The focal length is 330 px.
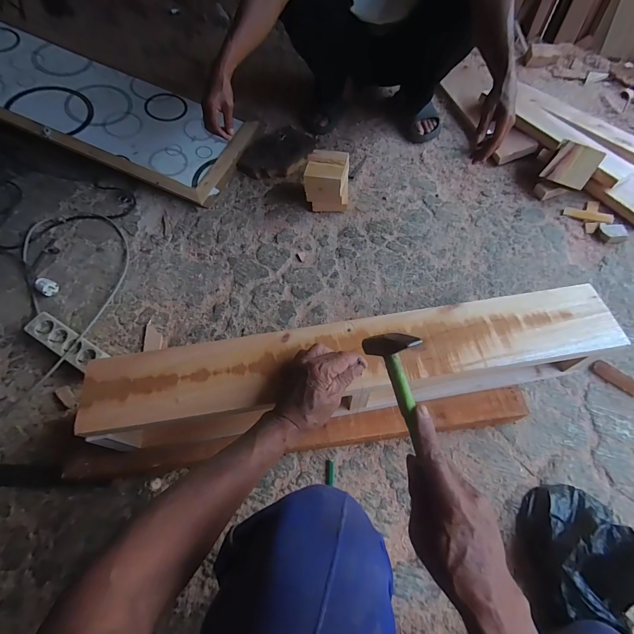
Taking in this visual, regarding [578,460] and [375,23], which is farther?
[375,23]

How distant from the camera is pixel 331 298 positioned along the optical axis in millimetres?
802

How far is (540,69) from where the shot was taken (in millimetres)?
1218

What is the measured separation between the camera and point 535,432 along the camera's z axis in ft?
2.09

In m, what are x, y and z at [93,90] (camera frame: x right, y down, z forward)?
(-0.722, -0.730, 1.080)

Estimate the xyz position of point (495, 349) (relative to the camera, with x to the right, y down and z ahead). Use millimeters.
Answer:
(265, 48, 497)

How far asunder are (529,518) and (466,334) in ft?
1.09

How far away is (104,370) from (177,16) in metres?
1.70

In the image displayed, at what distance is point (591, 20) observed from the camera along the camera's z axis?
1.19 meters

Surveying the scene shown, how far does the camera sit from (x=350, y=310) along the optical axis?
0.78 metres

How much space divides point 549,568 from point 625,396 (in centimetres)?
37.1

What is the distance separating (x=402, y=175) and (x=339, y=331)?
692 mm

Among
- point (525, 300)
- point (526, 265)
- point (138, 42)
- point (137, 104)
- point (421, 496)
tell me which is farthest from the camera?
point (138, 42)

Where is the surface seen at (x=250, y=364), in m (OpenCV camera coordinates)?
(-0.100, 0.071, 0.501)

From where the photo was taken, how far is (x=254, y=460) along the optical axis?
37.2 cm

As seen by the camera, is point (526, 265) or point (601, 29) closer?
point (526, 265)

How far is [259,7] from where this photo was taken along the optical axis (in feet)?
2.41

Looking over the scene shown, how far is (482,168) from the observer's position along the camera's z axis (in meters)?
1.00

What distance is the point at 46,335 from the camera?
73.4 cm

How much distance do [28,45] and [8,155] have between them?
36.6 centimetres

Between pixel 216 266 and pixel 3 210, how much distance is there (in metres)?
0.67

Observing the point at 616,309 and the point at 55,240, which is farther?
the point at 55,240

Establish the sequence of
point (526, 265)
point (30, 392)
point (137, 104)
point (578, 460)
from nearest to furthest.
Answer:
point (578, 460), point (30, 392), point (526, 265), point (137, 104)
